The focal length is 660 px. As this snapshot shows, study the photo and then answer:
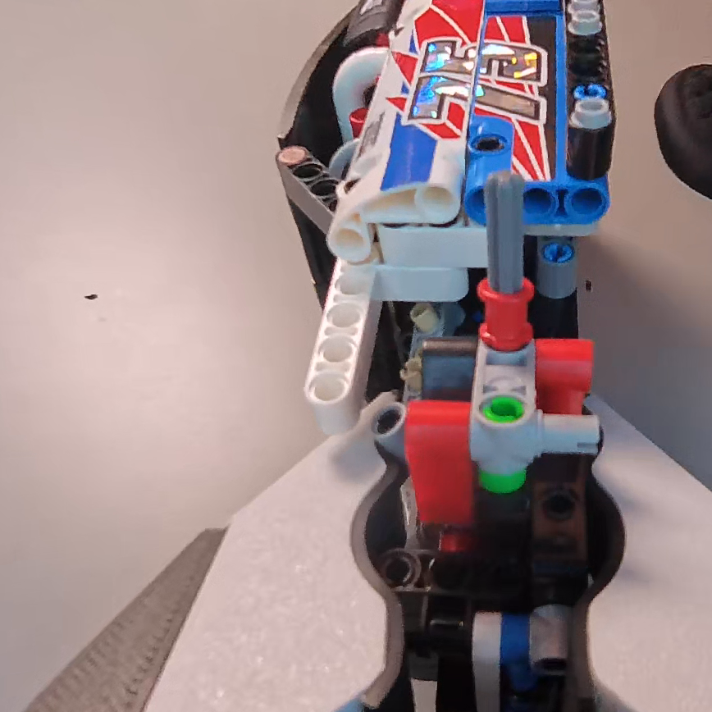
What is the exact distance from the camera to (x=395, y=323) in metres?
0.137

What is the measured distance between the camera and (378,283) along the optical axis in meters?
0.120

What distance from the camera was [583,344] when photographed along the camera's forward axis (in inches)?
3.60

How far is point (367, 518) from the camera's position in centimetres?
9.6

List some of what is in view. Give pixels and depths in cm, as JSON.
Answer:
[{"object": "grey table", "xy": [2, 312], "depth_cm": 25.0}, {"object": "model", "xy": [471, 82], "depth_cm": 12.9}]

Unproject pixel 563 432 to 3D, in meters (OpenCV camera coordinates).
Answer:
(0.029, 0.011, 0.087)

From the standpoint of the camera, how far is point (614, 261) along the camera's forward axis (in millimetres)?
282

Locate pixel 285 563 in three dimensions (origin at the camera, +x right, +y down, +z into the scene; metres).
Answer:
(-0.009, 0.028, 0.089)

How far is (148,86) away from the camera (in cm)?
35.7

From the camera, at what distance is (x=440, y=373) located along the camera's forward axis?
0.313 ft

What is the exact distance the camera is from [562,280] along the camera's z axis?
0.393 feet
